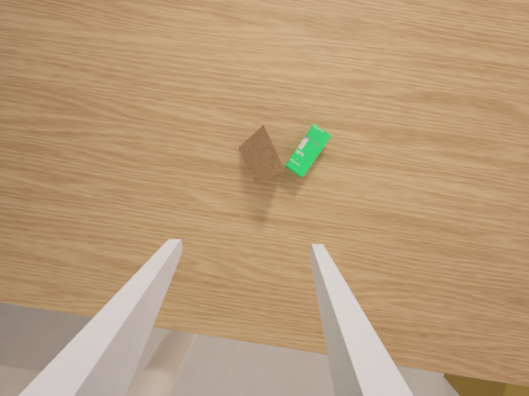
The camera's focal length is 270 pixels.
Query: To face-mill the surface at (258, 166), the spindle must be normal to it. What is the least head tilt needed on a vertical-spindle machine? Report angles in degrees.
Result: 61 deg
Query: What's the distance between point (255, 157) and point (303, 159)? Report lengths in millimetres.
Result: 79 mm
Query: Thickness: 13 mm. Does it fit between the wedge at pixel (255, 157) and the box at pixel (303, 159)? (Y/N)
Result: N
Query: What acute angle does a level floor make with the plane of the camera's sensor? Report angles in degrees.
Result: 5 deg
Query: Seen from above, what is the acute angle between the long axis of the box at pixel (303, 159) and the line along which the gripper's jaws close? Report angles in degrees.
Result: 58 deg
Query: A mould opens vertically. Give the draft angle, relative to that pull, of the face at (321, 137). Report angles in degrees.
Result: 90 deg
